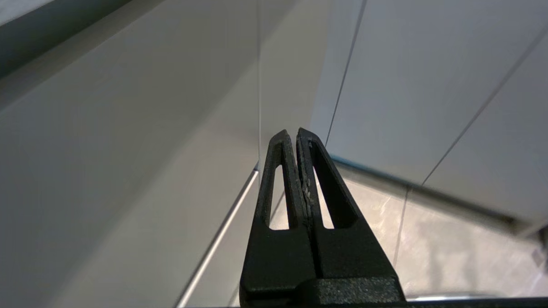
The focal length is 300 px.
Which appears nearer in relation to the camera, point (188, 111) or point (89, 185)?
point (89, 185)

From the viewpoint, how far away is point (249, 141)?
421mm

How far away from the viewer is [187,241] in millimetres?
341

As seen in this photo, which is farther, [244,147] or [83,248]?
[244,147]

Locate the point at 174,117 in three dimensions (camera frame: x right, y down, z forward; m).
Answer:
(-0.086, -0.031, 0.250)

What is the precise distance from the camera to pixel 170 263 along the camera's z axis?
32.2 centimetres

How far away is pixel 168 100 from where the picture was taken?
236mm

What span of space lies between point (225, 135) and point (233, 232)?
0.189m

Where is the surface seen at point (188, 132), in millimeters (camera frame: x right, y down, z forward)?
(-82, -20, 275)

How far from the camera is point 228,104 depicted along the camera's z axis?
1.083 ft

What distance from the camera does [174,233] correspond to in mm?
311

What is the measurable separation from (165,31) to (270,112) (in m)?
0.263

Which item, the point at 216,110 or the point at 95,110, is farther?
the point at 216,110

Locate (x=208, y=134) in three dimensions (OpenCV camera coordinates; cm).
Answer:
(-7.1, -2.1, 31.0)

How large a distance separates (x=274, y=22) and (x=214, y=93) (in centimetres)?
14.7

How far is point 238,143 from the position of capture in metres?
0.389

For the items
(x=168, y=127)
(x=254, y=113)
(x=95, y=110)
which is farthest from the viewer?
(x=254, y=113)

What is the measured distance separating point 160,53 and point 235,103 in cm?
13.7

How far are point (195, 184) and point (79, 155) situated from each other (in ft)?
0.488

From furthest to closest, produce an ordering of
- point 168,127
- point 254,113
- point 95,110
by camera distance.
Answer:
point 254,113 > point 168,127 > point 95,110

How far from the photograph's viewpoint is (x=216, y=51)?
0.276 meters

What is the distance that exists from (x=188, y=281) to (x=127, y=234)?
169 mm

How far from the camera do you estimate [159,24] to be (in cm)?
20.2
